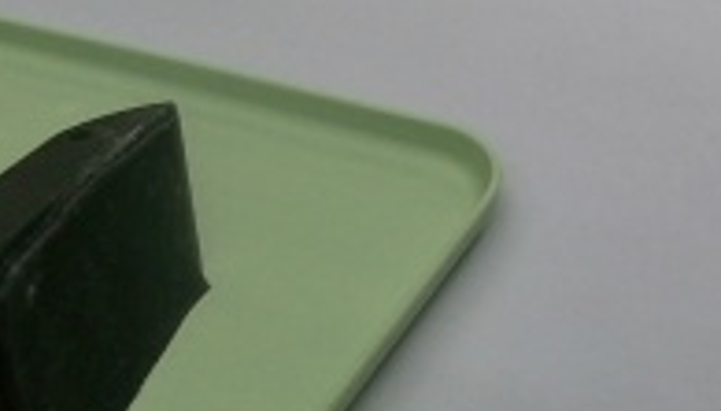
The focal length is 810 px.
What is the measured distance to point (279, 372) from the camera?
0.22 meters

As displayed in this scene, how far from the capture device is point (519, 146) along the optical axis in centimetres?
29.0

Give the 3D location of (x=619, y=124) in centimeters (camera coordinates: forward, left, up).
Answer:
(29.2, -9.8, 3.1)

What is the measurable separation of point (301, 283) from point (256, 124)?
0.300ft

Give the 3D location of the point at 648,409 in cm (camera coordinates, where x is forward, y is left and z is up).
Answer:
(19.1, -7.1, -5.0)

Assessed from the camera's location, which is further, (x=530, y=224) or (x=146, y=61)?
(x=146, y=61)

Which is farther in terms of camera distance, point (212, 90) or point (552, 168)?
point (212, 90)

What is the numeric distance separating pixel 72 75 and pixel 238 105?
0.284ft

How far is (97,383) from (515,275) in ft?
0.57

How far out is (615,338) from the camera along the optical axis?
21.1 centimetres

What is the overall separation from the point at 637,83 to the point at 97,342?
280mm

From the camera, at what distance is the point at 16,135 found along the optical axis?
0.33 metres

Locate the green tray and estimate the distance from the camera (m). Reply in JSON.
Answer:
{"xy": [345, 183], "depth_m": 0.278}

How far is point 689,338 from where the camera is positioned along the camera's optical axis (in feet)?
0.68

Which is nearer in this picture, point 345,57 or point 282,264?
point 282,264

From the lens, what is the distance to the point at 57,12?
0.43 metres

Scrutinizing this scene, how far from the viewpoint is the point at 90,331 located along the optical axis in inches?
3.02

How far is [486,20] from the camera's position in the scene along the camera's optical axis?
0.38 m
